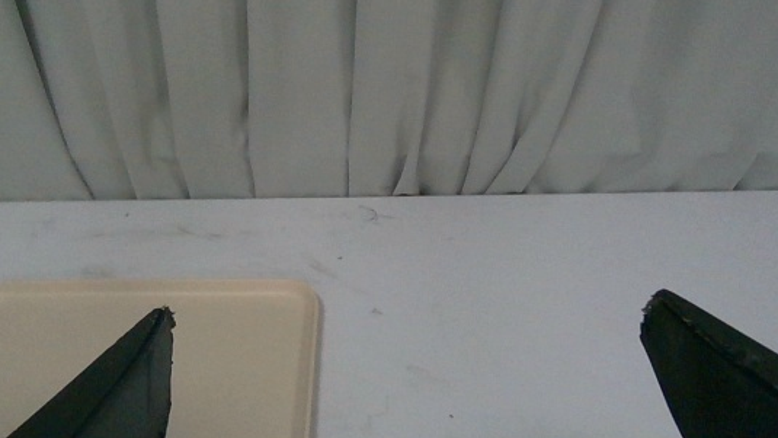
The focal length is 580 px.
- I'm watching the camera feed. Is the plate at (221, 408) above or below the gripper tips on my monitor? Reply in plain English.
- In the image, the plate at (221, 408) is below the gripper tips.
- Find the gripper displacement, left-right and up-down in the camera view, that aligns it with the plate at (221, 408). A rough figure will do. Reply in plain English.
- To line the gripper up with the plate at (221, 408), it should move 3 inches left and 10 inches down.
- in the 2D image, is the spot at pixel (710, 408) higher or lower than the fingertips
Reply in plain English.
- The spot at pixel (710, 408) is lower in the 2D image.
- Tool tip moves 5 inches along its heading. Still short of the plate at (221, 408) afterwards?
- Yes
